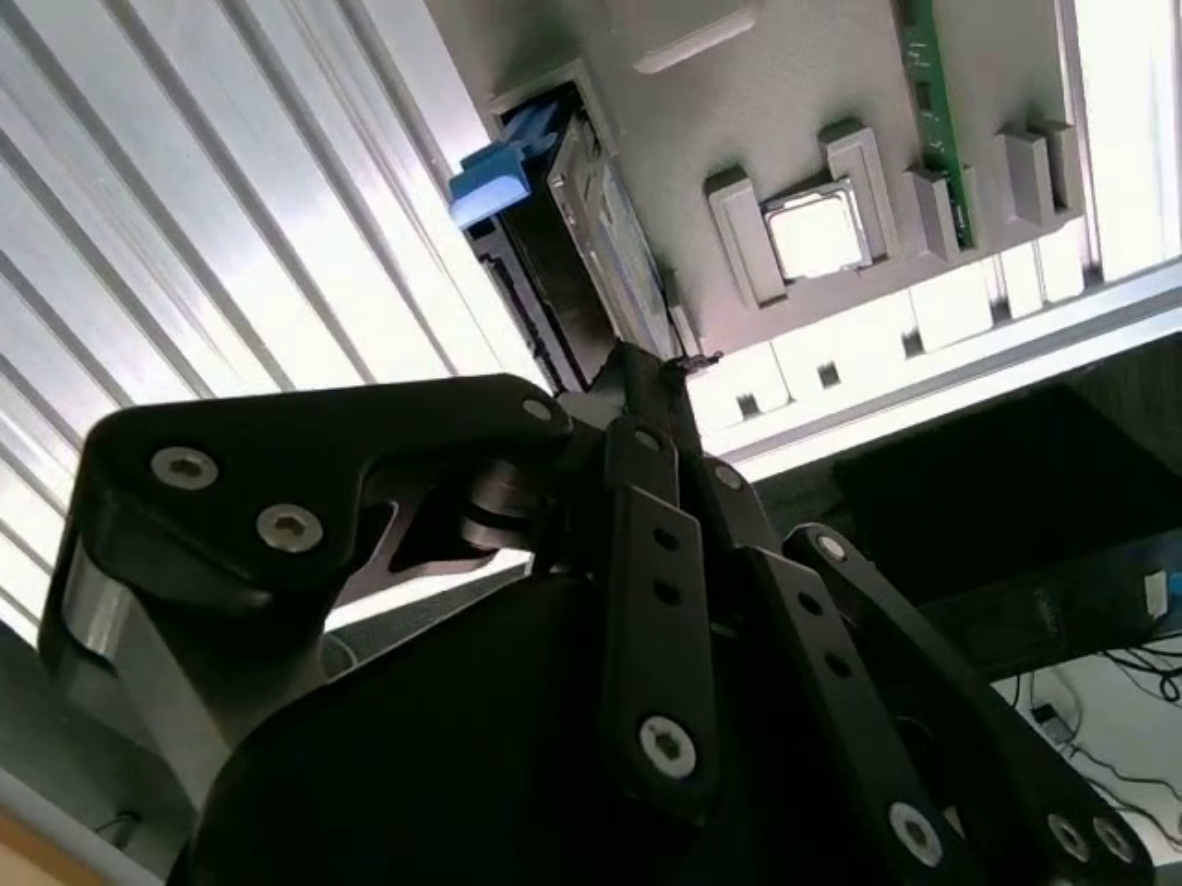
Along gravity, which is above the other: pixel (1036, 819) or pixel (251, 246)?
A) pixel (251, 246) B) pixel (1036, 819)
B
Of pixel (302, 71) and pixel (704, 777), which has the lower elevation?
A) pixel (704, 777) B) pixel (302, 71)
B
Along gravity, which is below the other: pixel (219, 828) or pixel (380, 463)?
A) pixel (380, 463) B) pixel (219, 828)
A
